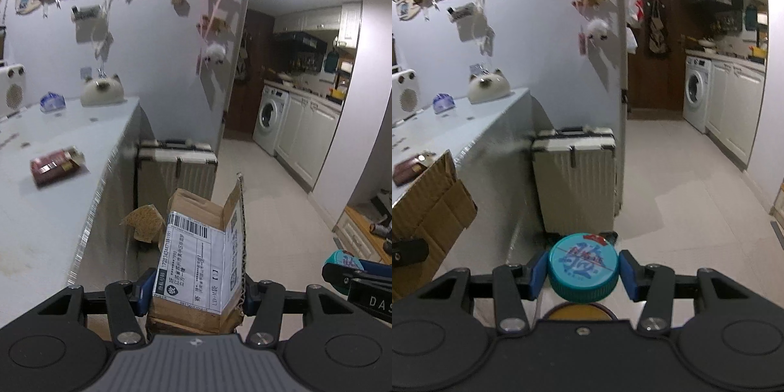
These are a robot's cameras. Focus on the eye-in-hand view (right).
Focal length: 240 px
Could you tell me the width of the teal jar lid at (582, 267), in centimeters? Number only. 3.7
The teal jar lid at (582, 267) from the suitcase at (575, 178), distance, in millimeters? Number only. 898
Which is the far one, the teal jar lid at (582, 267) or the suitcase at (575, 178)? suitcase
